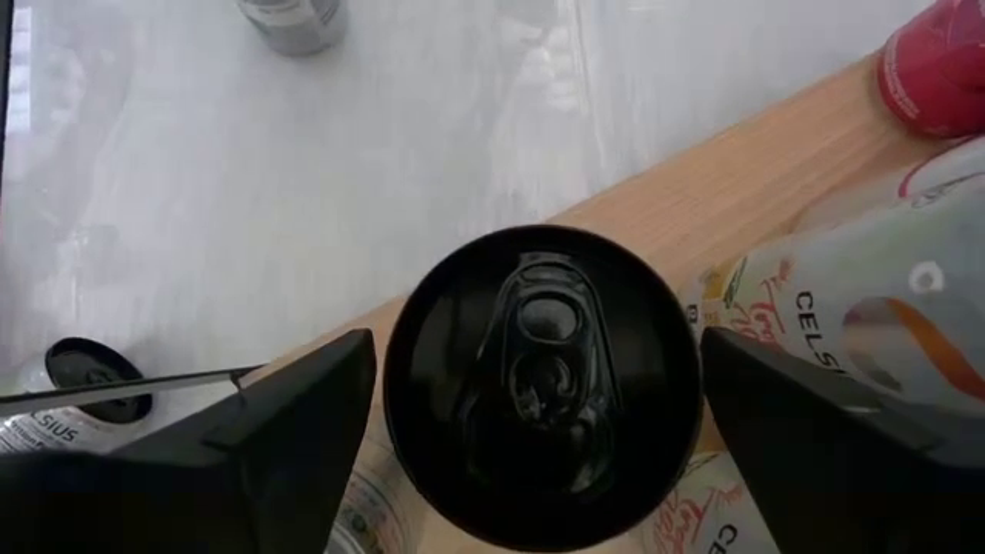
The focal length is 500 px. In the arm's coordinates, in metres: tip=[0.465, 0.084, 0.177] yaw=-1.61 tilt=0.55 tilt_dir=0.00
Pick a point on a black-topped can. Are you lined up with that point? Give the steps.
Black-topped can: pixel (537, 383)
Spot straight below the gripper: (537, 361)
Gap right in the image ≈ -0.001 m
Gap up in the image ≈ -0.005 m
Image right, in the arm's axes = (cos(yaw), sin(yaw)) = (cos(-1.61), sin(-1.61)) = (-0.039, -0.999)
Image up, in the arm's axes = (-sin(yaw), cos(yaw)) = (0.999, -0.039)
Move = gap right × image right + gap up × image up = -0.001 × (-0.039, -0.999) + (-0.005) × (0.999, -0.039) = (-0.005, 0.001) m
Target = tip + move = (0.465, 0.084) + (-0.005, 0.001) = (0.460, 0.085) m
Distance to move = √((-0.005)² + 0.001²) = 0.005 m
Lined up (within 0.02 m)? 0.005 < 0.02, so yes
